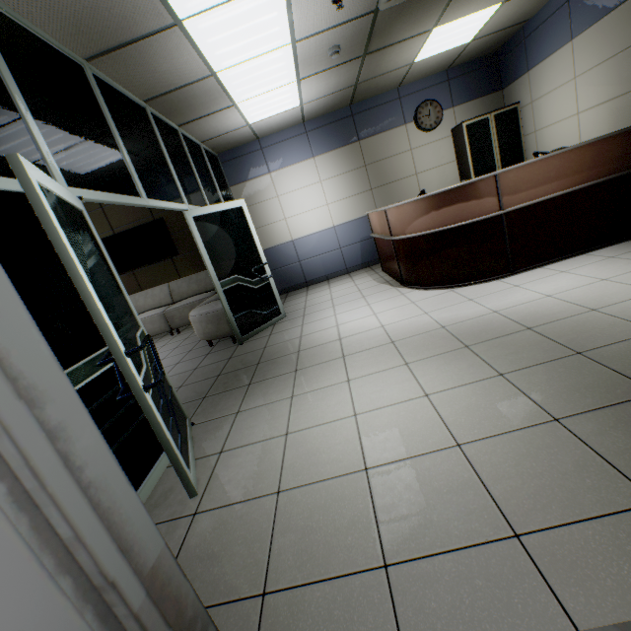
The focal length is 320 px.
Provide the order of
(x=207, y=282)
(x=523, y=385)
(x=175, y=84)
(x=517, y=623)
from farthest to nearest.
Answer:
1. (x=207, y=282)
2. (x=175, y=84)
3. (x=523, y=385)
4. (x=517, y=623)

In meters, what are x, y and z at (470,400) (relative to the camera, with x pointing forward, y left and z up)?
(1.94, -0.96, -0.52)

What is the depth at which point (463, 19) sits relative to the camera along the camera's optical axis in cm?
446

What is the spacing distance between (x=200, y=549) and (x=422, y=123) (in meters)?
7.61

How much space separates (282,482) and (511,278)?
3.42 meters

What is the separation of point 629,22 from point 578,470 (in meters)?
5.65

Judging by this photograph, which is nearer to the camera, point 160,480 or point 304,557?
point 304,557

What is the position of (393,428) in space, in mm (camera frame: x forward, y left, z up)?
(1927, -479, -689)

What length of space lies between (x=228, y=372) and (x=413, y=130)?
6169mm

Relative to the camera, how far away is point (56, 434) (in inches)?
25.3

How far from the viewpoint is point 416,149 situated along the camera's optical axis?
6680mm

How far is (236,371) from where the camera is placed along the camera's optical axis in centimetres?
370

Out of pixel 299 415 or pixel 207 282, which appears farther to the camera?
pixel 207 282

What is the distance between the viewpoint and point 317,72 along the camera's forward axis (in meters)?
4.61

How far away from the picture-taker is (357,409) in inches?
87.7

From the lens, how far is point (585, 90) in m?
4.68

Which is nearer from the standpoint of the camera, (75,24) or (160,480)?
(160,480)

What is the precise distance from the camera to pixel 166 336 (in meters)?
7.18

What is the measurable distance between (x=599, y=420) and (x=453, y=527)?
92 cm

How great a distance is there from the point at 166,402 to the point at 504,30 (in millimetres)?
7512

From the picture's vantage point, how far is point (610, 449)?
53.9 inches

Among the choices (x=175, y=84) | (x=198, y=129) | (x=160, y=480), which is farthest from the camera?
(x=198, y=129)

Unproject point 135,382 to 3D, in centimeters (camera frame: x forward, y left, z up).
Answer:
(169, 97, -36)
